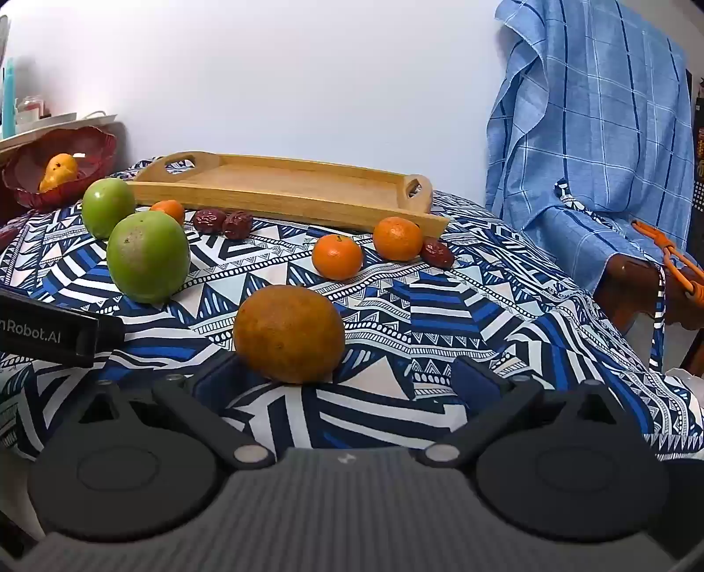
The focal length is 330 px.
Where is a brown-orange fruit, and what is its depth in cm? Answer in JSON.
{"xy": [289, 333], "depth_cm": 12.7}
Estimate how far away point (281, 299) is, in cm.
13.5
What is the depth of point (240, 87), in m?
0.624
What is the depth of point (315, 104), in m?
0.649
